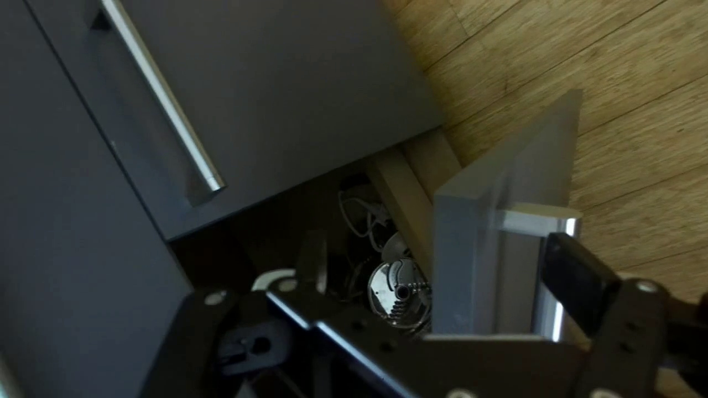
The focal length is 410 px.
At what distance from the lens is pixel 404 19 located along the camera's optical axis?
860mm

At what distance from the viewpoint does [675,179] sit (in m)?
0.702

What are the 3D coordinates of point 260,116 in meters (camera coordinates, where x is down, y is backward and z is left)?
(-0.089, -0.426, 0.102)

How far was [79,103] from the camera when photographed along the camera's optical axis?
0.992ft

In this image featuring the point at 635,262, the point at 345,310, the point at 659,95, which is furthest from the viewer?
the point at 635,262

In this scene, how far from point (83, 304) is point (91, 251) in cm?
3.5

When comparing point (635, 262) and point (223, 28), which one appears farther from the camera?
point (635, 262)

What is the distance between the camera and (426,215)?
78.5cm

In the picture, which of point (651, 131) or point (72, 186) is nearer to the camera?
point (72, 186)

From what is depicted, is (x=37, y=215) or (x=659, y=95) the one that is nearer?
(x=37, y=215)

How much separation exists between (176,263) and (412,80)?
1.809 ft

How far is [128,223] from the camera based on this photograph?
0.292m

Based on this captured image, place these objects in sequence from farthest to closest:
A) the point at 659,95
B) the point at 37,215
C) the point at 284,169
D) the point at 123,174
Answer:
the point at 659,95, the point at 284,169, the point at 123,174, the point at 37,215

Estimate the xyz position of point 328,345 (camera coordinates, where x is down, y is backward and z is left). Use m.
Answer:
(0.033, -0.091, 0.006)

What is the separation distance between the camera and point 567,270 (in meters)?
0.143

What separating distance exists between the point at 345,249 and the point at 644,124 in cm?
60.9

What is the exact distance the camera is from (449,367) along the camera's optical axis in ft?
0.251

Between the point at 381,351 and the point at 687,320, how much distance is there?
0.294 ft

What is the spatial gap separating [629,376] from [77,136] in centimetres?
34.1

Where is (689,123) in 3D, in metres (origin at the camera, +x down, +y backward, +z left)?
(-0.128, -0.670, -0.547)

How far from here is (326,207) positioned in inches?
36.22

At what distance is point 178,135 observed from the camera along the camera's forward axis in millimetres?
324

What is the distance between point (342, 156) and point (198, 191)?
0.655ft
